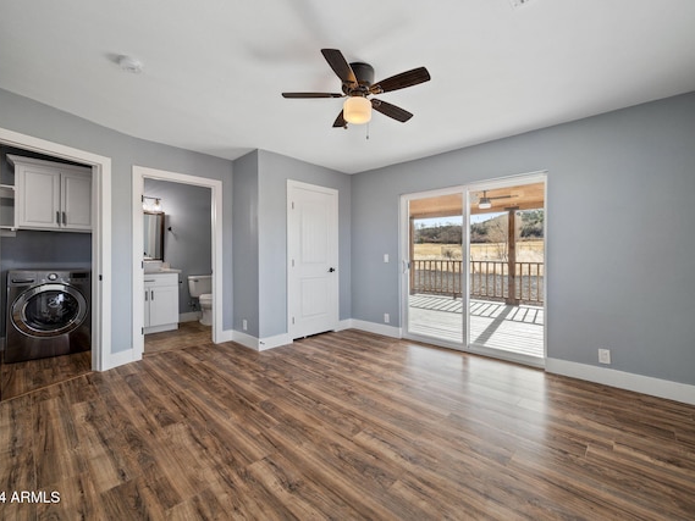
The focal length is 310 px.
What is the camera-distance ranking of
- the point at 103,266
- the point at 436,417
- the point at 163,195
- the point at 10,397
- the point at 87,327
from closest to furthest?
the point at 436,417, the point at 10,397, the point at 103,266, the point at 87,327, the point at 163,195

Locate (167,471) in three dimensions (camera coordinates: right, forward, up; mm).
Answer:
(-975, 1731, -1156)

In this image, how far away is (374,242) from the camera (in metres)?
4.68

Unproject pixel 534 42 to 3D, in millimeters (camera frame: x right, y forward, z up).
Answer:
(1163, 1838, 1354)

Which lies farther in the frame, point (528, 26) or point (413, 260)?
point (413, 260)

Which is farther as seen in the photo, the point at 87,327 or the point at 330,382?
the point at 87,327

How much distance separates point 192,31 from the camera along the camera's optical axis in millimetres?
1857

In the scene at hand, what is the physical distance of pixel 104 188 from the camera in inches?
128

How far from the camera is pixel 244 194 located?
4081mm

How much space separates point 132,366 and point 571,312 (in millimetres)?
4499

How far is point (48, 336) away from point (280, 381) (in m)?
2.84

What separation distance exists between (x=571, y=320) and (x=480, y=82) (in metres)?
2.35

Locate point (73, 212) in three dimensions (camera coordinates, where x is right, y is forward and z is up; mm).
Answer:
(-3191, 3770, 558)

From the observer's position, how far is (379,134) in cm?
330

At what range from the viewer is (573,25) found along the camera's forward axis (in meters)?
1.69

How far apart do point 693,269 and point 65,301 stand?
20.3 ft

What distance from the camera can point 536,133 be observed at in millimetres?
3090

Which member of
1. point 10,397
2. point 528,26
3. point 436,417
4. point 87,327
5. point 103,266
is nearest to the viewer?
point 528,26

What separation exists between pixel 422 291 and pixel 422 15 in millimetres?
3255

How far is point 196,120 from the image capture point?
3037mm

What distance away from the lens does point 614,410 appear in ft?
7.35

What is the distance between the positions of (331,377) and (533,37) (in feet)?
9.97

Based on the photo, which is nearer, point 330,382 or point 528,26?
point 528,26
